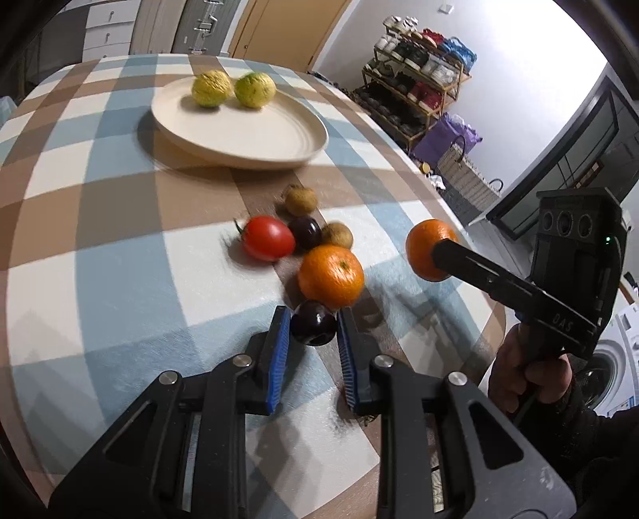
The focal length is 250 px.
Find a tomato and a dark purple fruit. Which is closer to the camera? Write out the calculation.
Tomato: at (267, 240), depth: about 14.5 cm
Dark purple fruit: at (314, 323), depth: about 11.9 cm
Depths: 11.9 < 14.5
Closer to the camera: dark purple fruit
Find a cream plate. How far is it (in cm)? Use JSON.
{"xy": [278, 135], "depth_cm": 25.9}
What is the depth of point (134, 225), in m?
0.130
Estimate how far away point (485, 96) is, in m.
1.088
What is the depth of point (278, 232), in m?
0.150
